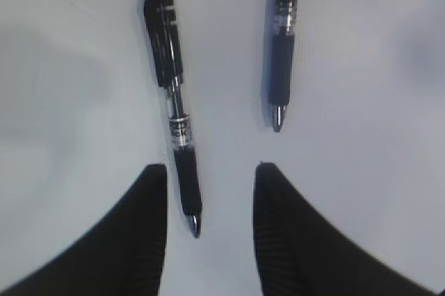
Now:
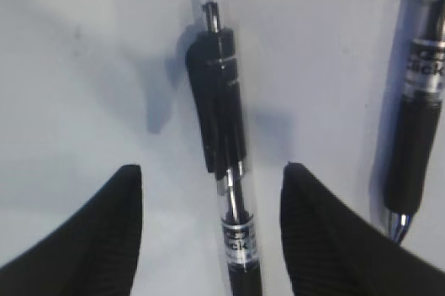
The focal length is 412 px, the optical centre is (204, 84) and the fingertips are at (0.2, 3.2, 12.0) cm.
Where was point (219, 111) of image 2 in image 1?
[165, 40]
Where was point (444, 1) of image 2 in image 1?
out of view
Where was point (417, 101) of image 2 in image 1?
[281, 32]
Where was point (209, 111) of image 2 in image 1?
[159, 41]
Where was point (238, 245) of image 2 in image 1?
[180, 133]
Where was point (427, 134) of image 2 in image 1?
[288, 52]
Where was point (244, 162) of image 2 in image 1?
[182, 76]
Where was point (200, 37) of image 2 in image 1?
out of view
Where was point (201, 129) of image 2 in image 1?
[153, 54]
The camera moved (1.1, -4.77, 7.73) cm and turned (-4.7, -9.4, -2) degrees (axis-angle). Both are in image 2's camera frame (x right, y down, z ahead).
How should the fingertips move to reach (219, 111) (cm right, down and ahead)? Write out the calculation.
Same point in image 1: (165, 40)
Lens distortion: small
Without the rotation = (165, 40) rotated by (4.7, 9.4, 2) degrees = (235, 5)
Disparity in y = 5 - 111 = -106 px
Pixels from centre = 5 - 84 = -79 px
Depth = (focal length * move down - pixels from centre * move ahead) / disparity = (412 * (-4.77) - (-79) * 7.73) / (-106) = (-1965.24 - (-610.67)) / (-106) = -1354.57 / (-106) = 12.8 cm
Right of the camera = (x - centre x) * depth / focal length = (219 - 204) * 12.8 / 412 = 0.5 cm
Down from the camera = (y - centre y) * depth / focal length = (111 - 84) * 12.8 / 412 = 0.8 cm
Offset = (right, down, depth) - fingertips = (0.5, 0.8, 12.8) - (0.2, 3.2, 12.0) = (0.3, -2.4, 0.8) cm
Would closing now pinch that exact spot? no
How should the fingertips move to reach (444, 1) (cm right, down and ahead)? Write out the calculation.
Same point in image 1: out of view, so can't triangulate
Estimated depth: about 11.9 cm
Right of the camera = (x - centre x) * depth / focal length = (444 - 204) * 11.9 / 412 = 6.9 cm
Down from the camera = (y - centre y) * depth / focal length = (1 - 84) * 11.9 / 412 = -2.4 cm
Offset = (right, down, depth) - fingertips = (6.9, -2.4, 11.9) - (0.2, 3.2, 12.0) = (6.7, -5.6, -0.1) cm
Would closing now pinch that exact spot? no
